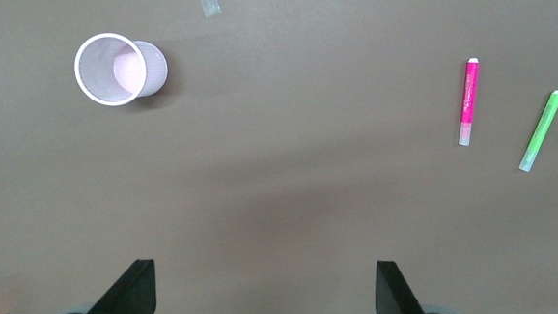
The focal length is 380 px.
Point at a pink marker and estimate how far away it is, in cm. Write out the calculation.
Pixel: (468, 102)
Endpoints: (464, 145), (473, 58)
Size in the image = sqrt((473 - 464)^2 + (145 - 58)^2) = 87 px
Real size ≈ 13.4 cm
Distance from the camera = focal length * real size / size in the image = 380 * 13.4 / 87 = 58.5 cm
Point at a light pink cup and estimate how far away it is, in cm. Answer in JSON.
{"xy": [118, 69], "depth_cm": 55.0}
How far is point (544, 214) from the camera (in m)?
0.60
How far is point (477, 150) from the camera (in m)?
0.59
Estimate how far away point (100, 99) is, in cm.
48.2
